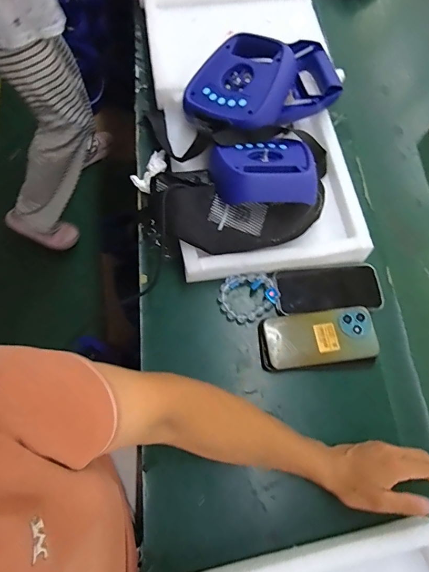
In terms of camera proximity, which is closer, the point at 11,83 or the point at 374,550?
the point at 374,550

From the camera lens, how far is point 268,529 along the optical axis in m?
0.463

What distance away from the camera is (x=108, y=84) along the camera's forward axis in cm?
162.4

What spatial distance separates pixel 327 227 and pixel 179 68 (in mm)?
416

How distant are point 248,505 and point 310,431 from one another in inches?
4.97

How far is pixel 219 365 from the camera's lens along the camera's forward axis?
54.3cm

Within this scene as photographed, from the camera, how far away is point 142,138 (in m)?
0.686

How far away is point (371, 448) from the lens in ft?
1.525

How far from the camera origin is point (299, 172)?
0.524m

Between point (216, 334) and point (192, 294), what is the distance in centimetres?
7.3

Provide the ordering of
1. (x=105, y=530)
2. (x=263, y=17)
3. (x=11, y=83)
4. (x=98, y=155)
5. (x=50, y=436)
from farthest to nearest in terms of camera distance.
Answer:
(x=98, y=155)
(x=11, y=83)
(x=263, y=17)
(x=105, y=530)
(x=50, y=436)

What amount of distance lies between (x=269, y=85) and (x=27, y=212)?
37.74 inches

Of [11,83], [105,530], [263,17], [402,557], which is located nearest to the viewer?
[105,530]

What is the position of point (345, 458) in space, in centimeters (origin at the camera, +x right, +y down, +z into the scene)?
(15.9, 21.1, 45.4)

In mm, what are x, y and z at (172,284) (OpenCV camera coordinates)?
(-65, -2, 568)

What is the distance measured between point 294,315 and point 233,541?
30.7 centimetres

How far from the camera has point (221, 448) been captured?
40.6cm

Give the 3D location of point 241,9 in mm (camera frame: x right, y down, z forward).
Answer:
(55, -576, 804)

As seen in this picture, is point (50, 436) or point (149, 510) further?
point (149, 510)

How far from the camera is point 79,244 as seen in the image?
1.364 meters

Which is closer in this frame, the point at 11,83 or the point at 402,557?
the point at 402,557

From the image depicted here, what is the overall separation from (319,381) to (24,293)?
119.0 centimetres

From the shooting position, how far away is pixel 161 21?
76.1 centimetres
